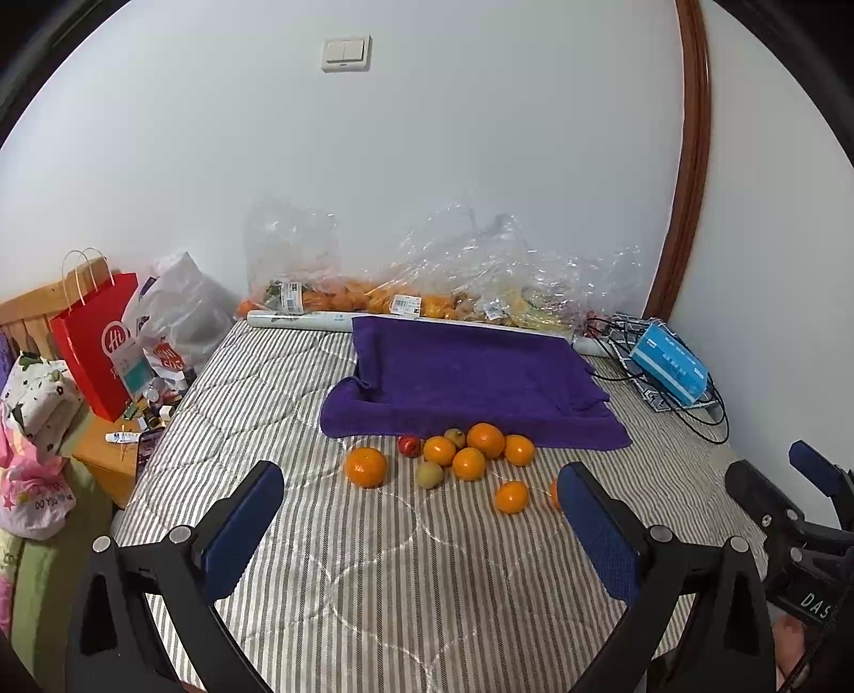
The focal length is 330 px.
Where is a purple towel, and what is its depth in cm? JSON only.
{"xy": [469, 383], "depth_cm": 45.8}
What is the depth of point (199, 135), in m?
0.419
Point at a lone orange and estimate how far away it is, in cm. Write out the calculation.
Position in the image: (366, 467)
Edges: (365, 446), (365, 488)
Size in the image = 488 - 446 = 42 px
True size ≈ 4.1 cm
Depth = focal length · true size / size in the image = 330 · 4.1 / 42 = 32.2 cm
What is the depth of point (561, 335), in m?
0.538
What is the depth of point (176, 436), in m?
0.319
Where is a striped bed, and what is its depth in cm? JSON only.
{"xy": [373, 575], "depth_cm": 23.5}
